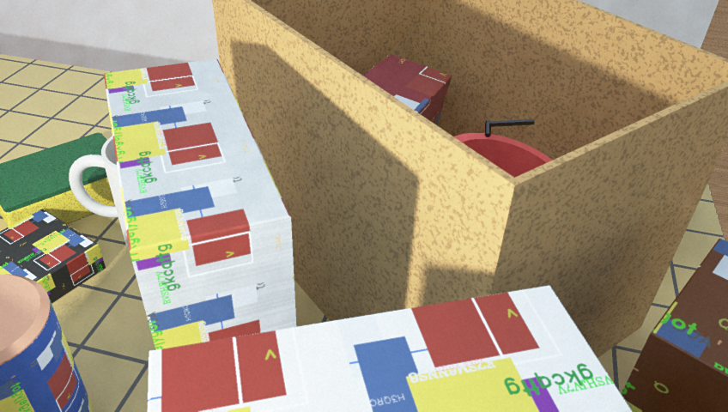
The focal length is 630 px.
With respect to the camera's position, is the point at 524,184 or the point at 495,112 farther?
the point at 495,112

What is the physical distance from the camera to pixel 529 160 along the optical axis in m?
0.44

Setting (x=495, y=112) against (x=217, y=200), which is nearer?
(x=217, y=200)

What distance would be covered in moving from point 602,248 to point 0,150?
0.60 metres

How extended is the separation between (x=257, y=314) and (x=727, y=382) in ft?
0.70

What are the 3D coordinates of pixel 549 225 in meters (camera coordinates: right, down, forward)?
(0.089, 0.009, 0.304)

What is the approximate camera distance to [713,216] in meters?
0.61

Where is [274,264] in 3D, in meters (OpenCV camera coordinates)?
(-0.039, 0.026, 0.273)

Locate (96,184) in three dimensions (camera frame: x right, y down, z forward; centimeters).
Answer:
(-24.1, -2.0, 56.7)

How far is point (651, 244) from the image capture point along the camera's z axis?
0.41 m

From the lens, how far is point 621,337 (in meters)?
0.48

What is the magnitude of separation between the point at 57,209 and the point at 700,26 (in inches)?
30.11

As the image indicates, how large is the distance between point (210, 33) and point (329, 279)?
2.081 feet

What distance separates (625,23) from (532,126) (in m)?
0.12

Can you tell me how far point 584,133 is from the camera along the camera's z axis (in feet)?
1.55

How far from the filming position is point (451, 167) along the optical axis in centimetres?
29.7

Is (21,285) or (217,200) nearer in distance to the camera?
(217,200)

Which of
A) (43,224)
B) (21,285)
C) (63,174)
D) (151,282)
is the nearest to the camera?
(151,282)

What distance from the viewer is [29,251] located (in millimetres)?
500

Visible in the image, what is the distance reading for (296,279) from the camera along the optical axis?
52.0cm

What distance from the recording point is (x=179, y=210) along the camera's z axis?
26.0cm

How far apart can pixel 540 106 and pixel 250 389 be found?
364 mm

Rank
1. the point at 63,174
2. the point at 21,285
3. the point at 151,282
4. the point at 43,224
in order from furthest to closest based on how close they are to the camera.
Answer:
the point at 63,174, the point at 43,224, the point at 21,285, the point at 151,282
